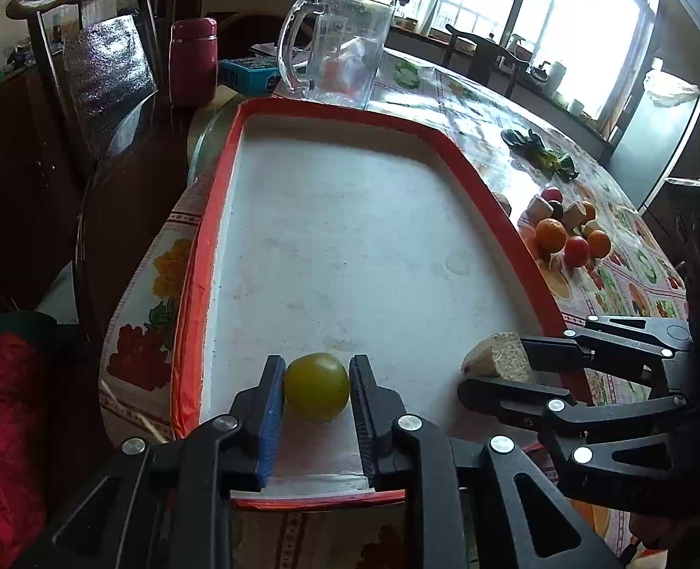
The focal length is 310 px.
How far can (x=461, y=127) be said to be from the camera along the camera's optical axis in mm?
404

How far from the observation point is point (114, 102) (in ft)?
1.263

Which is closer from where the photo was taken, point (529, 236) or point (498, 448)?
point (498, 448)

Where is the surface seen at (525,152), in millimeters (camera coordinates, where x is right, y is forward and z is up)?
(305, 432, 222)

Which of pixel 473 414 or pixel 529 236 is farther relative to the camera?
pixel 529 236

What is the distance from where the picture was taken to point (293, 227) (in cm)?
18.7

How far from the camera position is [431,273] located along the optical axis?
194mm

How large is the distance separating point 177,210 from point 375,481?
191 mm

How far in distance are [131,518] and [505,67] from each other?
6.113ft

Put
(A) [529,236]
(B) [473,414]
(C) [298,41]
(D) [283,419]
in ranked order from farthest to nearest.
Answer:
(C) [298,41]
(A) [529,236]
(B) [473,414]
(D) [283,419]

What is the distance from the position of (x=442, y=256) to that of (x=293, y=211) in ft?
0.345

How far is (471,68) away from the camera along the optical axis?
1172mm

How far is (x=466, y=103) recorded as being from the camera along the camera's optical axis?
0.449 m

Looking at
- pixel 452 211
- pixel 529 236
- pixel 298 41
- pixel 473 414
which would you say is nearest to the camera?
pixel 473 414

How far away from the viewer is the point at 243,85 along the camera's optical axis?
30.9cm

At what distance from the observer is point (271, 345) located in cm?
13.6

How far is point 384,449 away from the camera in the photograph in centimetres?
7.4

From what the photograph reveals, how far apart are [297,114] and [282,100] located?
0.021 meters

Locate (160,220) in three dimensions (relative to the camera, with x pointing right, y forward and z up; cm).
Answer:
(-14.4, 20.0, 5.0)

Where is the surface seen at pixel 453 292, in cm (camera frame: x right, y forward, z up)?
(6.6, 18.9, -0.5)

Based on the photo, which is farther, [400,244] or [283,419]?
[400,244]

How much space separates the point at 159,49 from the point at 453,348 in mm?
923

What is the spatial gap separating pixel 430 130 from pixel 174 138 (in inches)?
11.14
